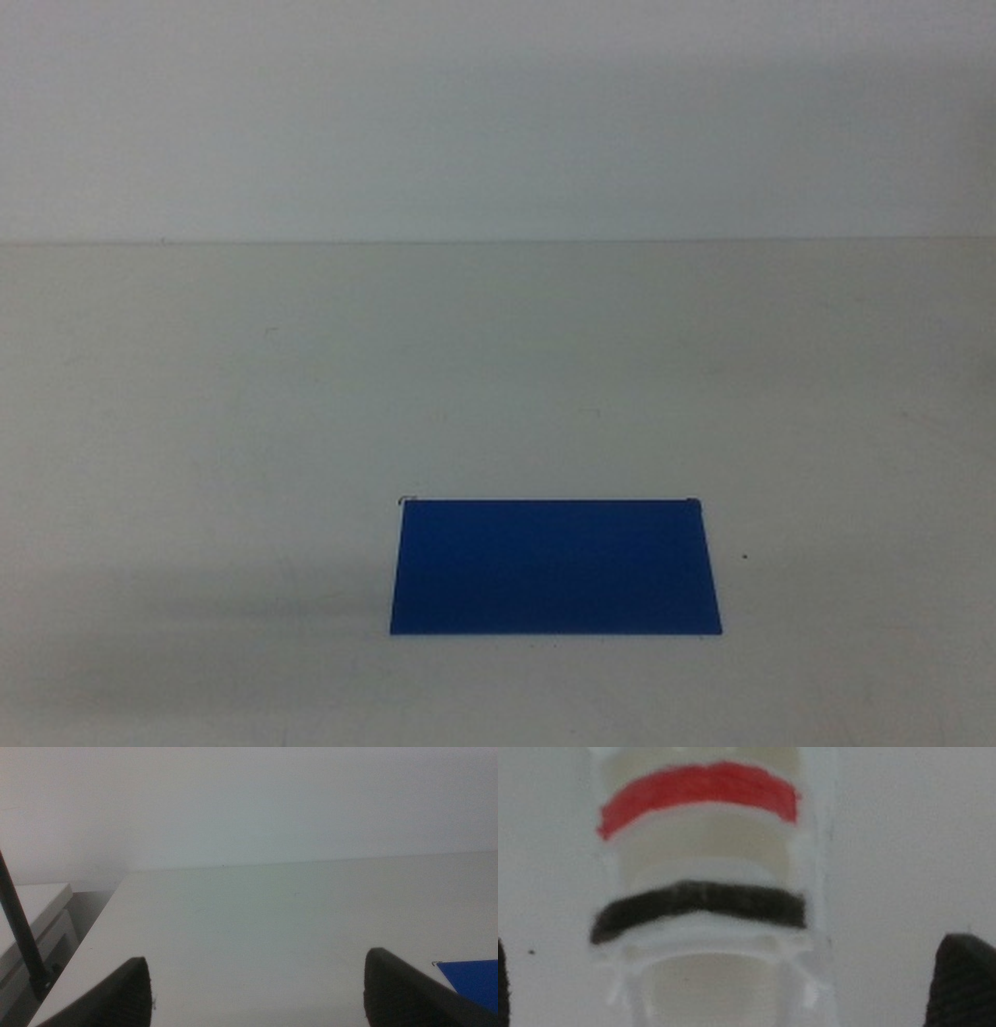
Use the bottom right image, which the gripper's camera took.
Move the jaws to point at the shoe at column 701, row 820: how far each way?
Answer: Left 0.0 centimeters, up 1.2 centimeters.
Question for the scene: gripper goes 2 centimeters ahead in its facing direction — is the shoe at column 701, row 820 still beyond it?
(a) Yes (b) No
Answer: (a) Yes
